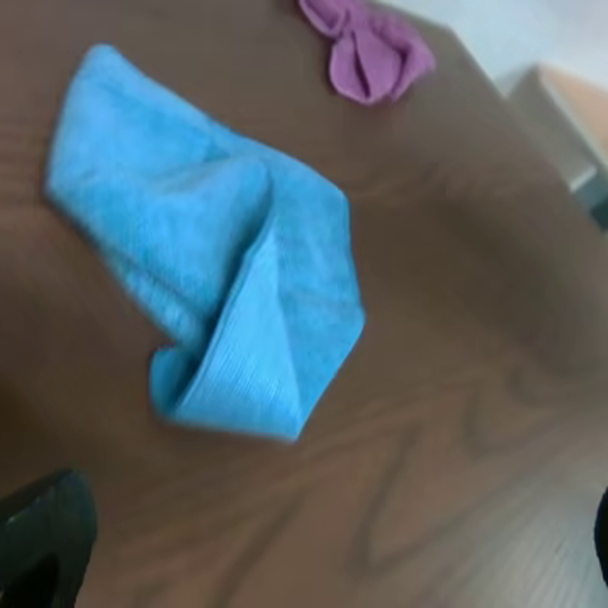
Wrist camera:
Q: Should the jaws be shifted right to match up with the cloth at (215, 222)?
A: No.
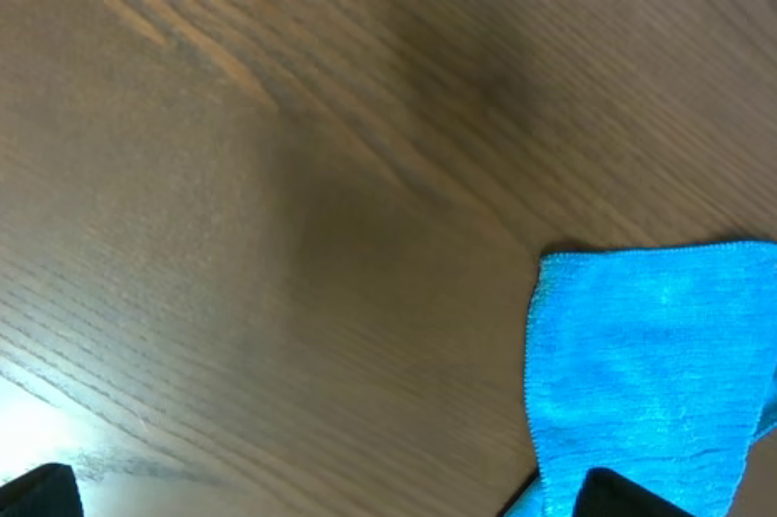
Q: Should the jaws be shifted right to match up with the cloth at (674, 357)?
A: Yes.
